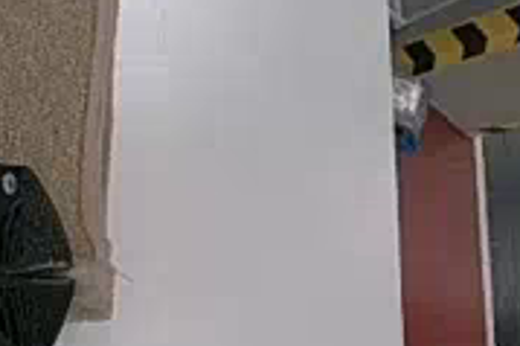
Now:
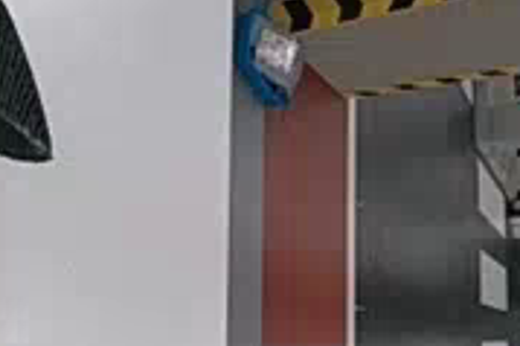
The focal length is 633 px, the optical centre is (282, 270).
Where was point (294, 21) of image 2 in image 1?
[416, 64]
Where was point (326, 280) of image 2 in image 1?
[464, 326]
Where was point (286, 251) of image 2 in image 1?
[420, 297]
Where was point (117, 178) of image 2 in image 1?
[295, 205]
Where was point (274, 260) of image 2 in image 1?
[409, 307]
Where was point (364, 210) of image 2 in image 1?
[499, 252]
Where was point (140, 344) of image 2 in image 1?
out of view
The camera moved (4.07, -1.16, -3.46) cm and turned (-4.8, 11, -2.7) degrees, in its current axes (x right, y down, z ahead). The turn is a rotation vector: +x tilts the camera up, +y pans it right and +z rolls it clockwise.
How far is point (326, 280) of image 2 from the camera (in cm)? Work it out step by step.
In image 1: (464, 326)
Lens distortion: small
Without the rotation = (464, 326) rotated by (4.8, -11, 2.7) degrees = (336, 277)
Shift in x = 336 − 326 = 10 px
Pixels from centre = 336 − 282 = 54 px
Depth = (focal length × move right − pixels from centre × move ahead) ÷ shift = (633 × 4.07 − 54 × (-3.46)) ÷ 10 = (2576.31 − (-186.84)) ÷ 10 = 2763.15 ÷ 10 = 276.3 cm
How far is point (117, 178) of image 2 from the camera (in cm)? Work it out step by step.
In image 1: (295, 205)
Lens distortion: small
Without the rotation = (295, 205) rotated by (4.8, -11, 2.7) degrees = (176, 147)
Shift in x = 176 − 117 = 59 px
Pixels from centre = 176 − 282 = -106 px
Depth = (focal length × move right − pixels from centre × move ahead) ÷ shift = (633 × 4.07 − (-106) × (-3.46)) ÷ 59 = (2576.31 − 366.76) ÷ 59 = 2209.55 ÷ 59 = 37.5 cm
